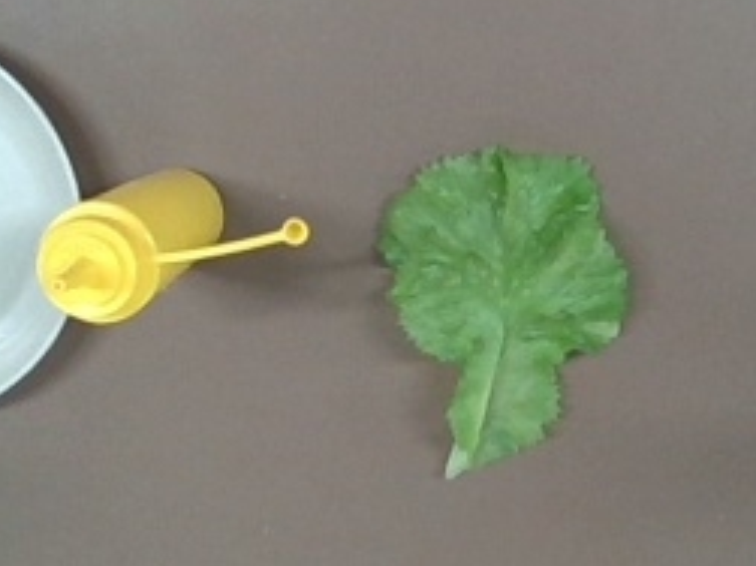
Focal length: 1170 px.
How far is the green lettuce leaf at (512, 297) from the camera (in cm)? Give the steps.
Real size: about 13.9 cm
Edge pixels: (467, 154), (551, 418)
Apparent size = sqrt((551 - 467)^2 + (418 - 154)^2) = 277 px
Distance from the camera = focal length * real size / apparent size = 1170 * 13.9 / 277 = 58.7 cm
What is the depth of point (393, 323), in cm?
59.3
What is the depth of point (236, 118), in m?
0.58
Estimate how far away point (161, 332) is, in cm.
59.5
